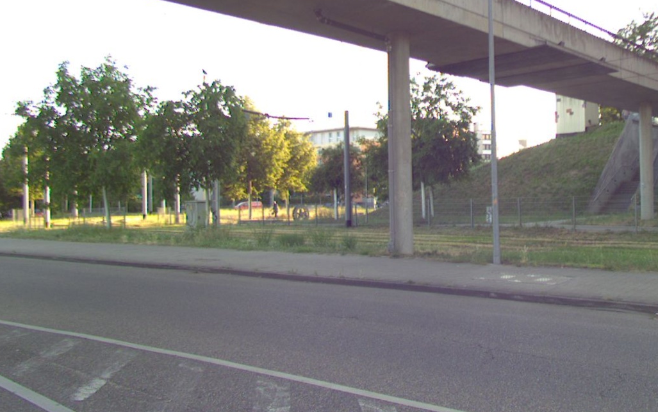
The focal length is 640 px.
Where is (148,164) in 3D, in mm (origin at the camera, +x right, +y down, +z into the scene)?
(-6666, -1528, 25203)

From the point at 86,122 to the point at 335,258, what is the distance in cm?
1716

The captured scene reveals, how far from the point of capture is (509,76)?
75.3ft

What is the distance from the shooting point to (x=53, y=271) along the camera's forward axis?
16.7 meters

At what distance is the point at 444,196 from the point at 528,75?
2194cm

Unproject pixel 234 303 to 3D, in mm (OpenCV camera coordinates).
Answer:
(-1452, 1491, 10390)

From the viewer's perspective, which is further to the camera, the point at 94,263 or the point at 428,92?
the point at 428,92

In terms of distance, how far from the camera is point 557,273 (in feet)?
40.2

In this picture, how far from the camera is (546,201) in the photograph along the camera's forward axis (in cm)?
3789

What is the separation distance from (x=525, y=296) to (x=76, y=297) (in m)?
7.47

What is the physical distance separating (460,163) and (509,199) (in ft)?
28.2

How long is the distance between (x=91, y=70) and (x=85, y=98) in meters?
1.85

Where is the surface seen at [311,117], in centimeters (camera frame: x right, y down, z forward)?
(-78, -430, 3211)

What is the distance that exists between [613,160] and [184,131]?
27032 millimetres

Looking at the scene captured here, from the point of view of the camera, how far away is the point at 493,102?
13904 mm

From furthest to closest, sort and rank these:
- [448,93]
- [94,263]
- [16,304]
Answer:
1. [448,93]
2. [94,263]
3. [16,304]

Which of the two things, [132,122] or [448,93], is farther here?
[448,93]

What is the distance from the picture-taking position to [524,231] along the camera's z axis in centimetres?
2630

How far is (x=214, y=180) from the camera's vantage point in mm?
25860

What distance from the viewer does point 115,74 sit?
3130 cm

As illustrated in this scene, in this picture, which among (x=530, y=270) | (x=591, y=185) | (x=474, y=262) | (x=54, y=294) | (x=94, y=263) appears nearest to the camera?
(x=54, y=294)

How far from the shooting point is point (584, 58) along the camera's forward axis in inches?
794

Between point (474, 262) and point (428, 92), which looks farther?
point (428, 92)
